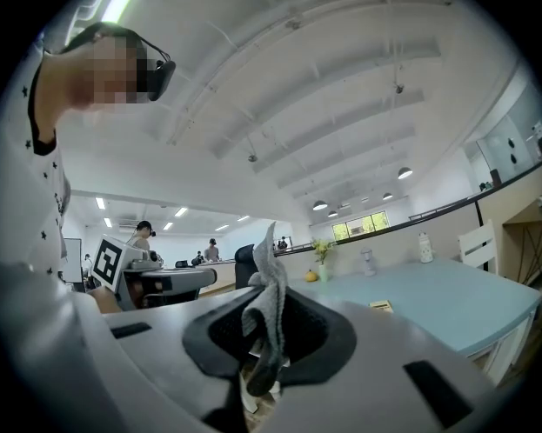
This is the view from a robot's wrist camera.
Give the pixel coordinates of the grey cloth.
column 267, row 292
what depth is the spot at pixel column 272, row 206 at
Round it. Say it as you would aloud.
Four hundred forty-nine centimetres
